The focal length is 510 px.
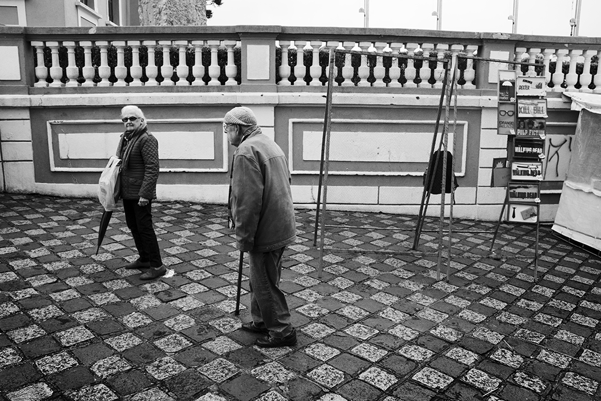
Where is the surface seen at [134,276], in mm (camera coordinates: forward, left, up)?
(5359, 1737, -798)

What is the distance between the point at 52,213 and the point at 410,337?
19.1 feet

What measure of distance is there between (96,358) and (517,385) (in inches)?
119

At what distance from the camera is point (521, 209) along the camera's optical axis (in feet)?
19.8

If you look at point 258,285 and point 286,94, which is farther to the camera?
point 286,94

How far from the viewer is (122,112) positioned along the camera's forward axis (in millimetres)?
5133

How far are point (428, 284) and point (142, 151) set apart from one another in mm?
3309

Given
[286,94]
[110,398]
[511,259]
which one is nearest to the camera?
[110,398]

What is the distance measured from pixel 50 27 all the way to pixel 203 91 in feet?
9.06

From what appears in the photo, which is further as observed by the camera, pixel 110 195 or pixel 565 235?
pixel 565 235

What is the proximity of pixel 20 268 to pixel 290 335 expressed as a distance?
3272mm

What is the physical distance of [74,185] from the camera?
341 inches

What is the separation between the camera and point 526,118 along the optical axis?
5820 millimetres

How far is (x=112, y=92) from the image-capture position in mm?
8453

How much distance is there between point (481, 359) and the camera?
395cm

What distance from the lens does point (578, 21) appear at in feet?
41.2

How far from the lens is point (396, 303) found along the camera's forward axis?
16.3ft

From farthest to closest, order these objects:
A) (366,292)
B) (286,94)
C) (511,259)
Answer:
1. (286,94)
2. (511,259)
3. (366,292)

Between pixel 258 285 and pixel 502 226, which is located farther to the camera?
pixel 502 226

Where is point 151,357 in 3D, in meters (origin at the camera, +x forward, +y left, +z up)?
(3.78, 1.10, -1.16)

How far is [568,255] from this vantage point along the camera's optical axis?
22.6ft

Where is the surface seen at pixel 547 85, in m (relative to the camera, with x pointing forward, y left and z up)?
(8.75, -4.22, 1.97)

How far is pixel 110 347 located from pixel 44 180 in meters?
5.83
